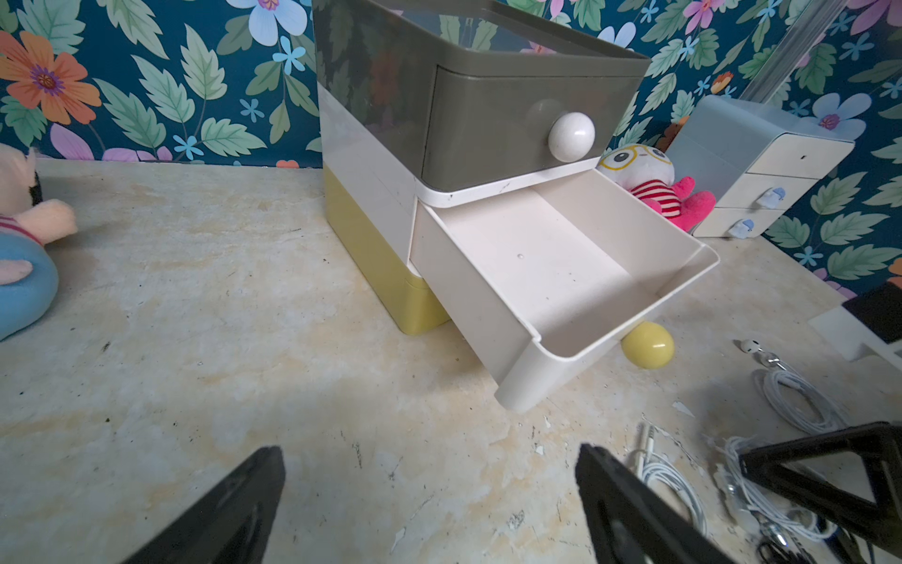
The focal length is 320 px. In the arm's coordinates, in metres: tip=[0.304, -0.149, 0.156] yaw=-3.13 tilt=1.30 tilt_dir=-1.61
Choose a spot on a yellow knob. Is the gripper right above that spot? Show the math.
Yellow knob: pixel (646, 345)
Where the gripper would land: (393, 556)
Gap right in the picture: about 0.132 m
Gap up in the picture: about 0.077 m
Picture right, in the arm's axes = (cos(yaw), sin(yaw)) = (cos(-3.13), sin(-3.13)) = (-1.000, -0.012)
Picture up, in the arm's axes = (-sin(yaw), cos(yaw)) = (0.012, -1.000)
Move = gap right * picture right + gap up * picture up = 0.132 * (-1.000, -0.012) + 0.077 * (0.012, -1.000) = (-0.131, -0.079) m
Goal = tip + move = (0.304, -0.149) + (-0.131, -0.079) = (0.173, -0.228) m
Length of the move = sqrt((-0.131)^2 + (-0.079)^2) = 0.153 m
Lined up (within 0.02 m)? 0.153 >= 0.02, so no
